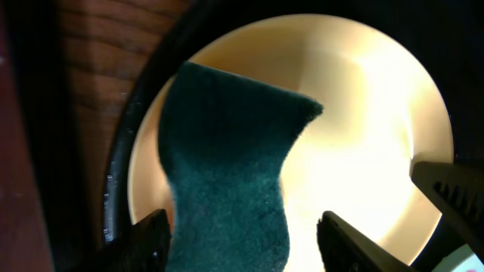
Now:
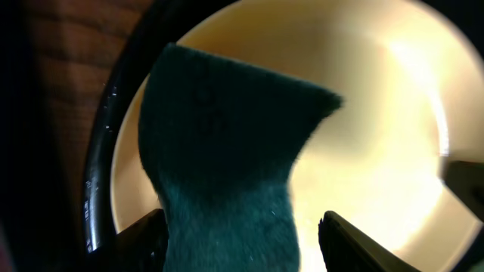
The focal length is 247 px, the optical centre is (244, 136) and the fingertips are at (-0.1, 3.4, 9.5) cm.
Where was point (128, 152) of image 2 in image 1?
[144, 150]
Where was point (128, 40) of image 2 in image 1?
[150, 57]
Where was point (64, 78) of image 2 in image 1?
[89, 88]
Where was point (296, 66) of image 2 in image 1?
[284, 80]
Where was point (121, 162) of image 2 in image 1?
[137, 161]
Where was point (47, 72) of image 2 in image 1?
[74, 83]
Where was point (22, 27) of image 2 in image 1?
[56, 45]
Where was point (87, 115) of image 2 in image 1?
[107, 120]
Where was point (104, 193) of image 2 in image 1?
[122, 186]
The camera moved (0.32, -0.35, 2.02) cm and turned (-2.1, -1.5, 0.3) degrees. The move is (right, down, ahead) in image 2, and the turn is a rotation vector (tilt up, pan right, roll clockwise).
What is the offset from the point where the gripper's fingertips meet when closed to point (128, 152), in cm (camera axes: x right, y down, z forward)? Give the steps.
Match in image 1: (144, 150)
Lens distortion: small
With the camera's turn undone = (144, 150) rotated by (2.1, 1.5, -0.3) degrees = (152, 141)
Shift in x = 152 - 128 = 24 px
Pixels from centre = 152 - 244 = -92 px
Depth = (focal length * move right - pixels from centre * move ahead) / shift = (247 * 0.32 - (-92) * 2.02) / 24 = (79.04 - (-185.84)) / 24 = 264.88 / 24 = 11.0 cm
Right of the camera = (x - centre x) * depth / focal length = (128 - 244) * 11.0 / 247 = -5.2 cm
Down from the camera = (y - centre y) * depth / focal length = (152 - 136) * 11.0 / 247 = 0.7 cm
From the fingertips = (right, down, depth) - fingertips = (-5.2, 0.7, 11.0) - (-0.1, 3.4, 9.5) = (-5.1, -2.7, 1.5) cm
Between the fingers? no
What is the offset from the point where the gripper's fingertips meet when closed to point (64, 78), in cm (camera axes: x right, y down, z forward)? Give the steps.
Match in image 1: (89, 88)
Lens distortion: small
With the camera's turn undone = (89, 88) rotated by (2.1, 1.5, -0.3) degrees = (96, 80)
Shift in x = 96 - 64 = 32 px
Pixels from centre = 96 - 244 = -148 px
Depth = (focal length * move right - pixels from centre * move ahead) / shift = (247 * 0.32 - (-148) * 2.02) / 32 = (79.04 - (-298.96)) / 32 = 378 / 32 = 11.8 cm
Right of the camera = (x - centre x) * depth / focal length = (64 - 244) * 11.8 / 247 = -8.6 cm
Down from the camera = (y - centre y) * depth / focal length = (78 - 136) * 11.8 / 247 = -2.8 cm
From the fingertips = (right, down, depth) - fingertips = (-8.6, -2.8, 11.8) - (-0.1, 3.4, 9.5) = (-8.5, -6.2, 2.3) cm
Between the fingers? no
